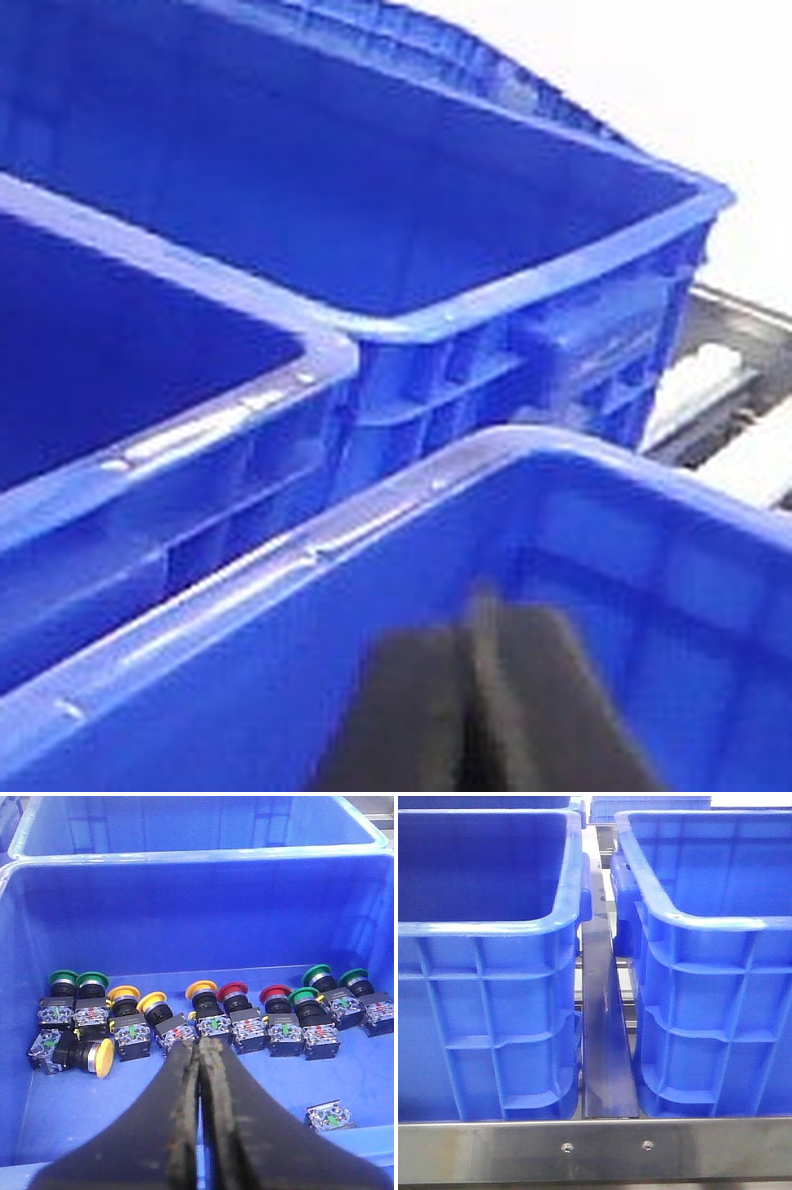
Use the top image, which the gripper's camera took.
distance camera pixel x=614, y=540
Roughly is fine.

50cm

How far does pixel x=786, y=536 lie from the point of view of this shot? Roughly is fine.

48cm

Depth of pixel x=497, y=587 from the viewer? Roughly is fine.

50cm

